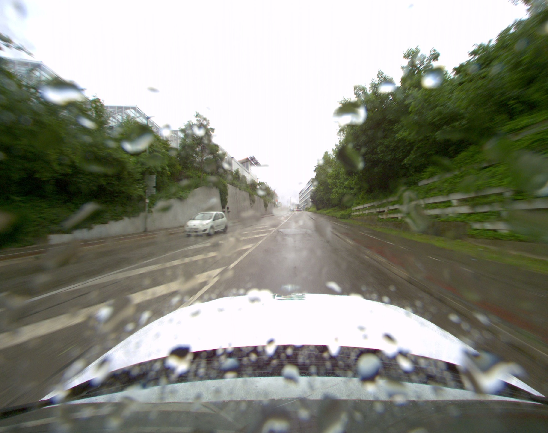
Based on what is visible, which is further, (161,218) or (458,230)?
(161,218)

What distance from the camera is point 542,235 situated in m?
5.40

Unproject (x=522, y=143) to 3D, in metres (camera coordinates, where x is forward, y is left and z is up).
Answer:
(6.26, -7.42, 2.15)

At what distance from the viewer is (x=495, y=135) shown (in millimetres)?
7453

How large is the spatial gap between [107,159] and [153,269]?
9438 mm

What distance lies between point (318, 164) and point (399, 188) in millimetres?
38894

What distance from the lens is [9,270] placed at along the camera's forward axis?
643cm

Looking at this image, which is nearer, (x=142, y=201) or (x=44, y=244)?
(x=44, y=244)

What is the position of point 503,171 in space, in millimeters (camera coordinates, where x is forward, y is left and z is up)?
(6807, -7380, 1416)

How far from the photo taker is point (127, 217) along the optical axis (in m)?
15.0

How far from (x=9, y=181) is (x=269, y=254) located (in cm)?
1188

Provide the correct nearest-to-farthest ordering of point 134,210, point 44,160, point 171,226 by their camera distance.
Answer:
point 44,160
point 134,210
point 171,226

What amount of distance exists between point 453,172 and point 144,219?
60.8ft

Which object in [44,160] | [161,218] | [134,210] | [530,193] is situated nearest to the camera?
[530,193]

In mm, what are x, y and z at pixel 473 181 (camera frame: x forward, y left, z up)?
(8216, -7690, 1343)

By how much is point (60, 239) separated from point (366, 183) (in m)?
22.8

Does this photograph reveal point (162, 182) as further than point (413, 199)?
Yes

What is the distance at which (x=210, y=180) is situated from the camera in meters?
28.6

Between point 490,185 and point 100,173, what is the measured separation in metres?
17.3

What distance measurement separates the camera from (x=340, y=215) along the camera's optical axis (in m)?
27.3

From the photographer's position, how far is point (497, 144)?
24.8 feet

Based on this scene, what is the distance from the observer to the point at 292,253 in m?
7.75

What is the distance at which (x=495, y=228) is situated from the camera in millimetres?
6999
